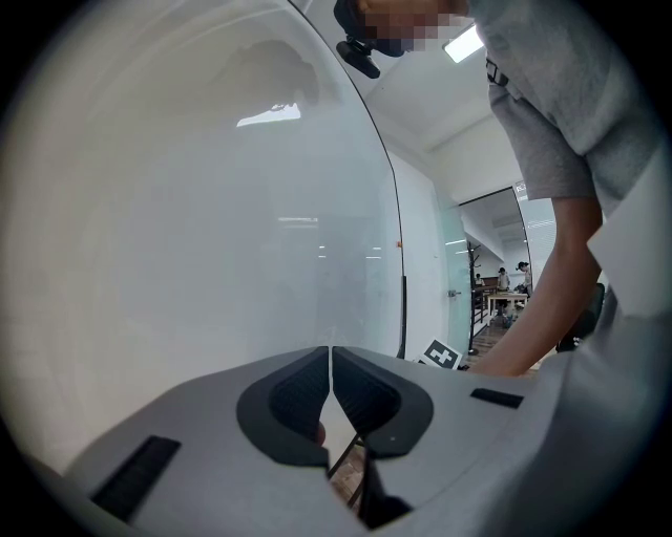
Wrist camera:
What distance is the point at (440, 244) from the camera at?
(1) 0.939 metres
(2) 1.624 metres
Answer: (2)
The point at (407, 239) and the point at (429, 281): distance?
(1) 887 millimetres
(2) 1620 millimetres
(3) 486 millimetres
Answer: (3)
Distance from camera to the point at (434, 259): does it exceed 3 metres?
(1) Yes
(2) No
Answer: (2)
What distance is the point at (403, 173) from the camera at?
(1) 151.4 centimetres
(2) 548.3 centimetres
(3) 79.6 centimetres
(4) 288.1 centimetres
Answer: (1)
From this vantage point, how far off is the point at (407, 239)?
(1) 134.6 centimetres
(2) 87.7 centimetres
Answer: (1)
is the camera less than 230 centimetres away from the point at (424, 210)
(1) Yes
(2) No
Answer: (1)
